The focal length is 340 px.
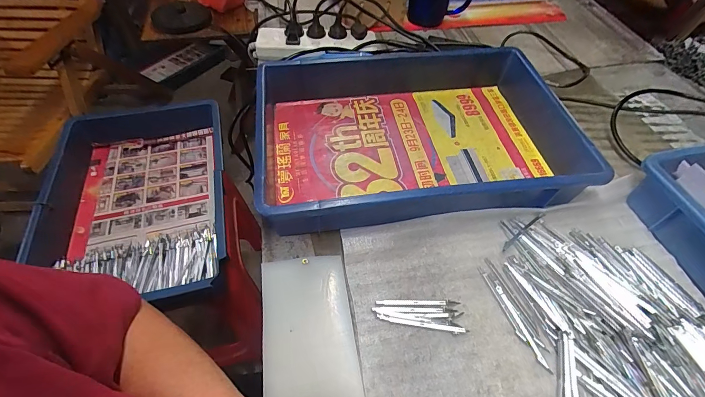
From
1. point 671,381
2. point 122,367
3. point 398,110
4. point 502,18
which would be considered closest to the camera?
point 122,367

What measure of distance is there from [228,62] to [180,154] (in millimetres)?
981

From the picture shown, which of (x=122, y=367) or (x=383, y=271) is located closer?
(x=122, y=367)

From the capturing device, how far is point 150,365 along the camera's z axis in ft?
0.872

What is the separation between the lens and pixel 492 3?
0.779m

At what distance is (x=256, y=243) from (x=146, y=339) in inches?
31.19

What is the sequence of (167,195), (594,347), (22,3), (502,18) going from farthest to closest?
(22,3) → (502,18) → (167,195) → (594,347)

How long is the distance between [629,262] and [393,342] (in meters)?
0.293

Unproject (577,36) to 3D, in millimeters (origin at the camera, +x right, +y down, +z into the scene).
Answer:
(453, -327, 695)

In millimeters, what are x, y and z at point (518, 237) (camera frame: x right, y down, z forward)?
(207, 48, 430)

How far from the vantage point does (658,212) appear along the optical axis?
0.438 metres

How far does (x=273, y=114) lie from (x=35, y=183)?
91.0 centimetres

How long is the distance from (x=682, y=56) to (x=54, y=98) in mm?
1580

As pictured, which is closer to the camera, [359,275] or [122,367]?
[122,367]

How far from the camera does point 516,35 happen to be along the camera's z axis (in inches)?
26.48

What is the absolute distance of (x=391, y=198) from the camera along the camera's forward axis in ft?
1.255

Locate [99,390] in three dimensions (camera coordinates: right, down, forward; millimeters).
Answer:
(-155, 118, 211)

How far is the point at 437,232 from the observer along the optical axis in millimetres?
432

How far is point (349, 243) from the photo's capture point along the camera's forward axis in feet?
1.337

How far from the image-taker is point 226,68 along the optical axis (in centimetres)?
147.4

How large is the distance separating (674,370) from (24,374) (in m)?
0.491

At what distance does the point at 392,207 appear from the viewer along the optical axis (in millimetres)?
397

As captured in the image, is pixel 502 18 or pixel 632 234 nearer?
pixel 632 234
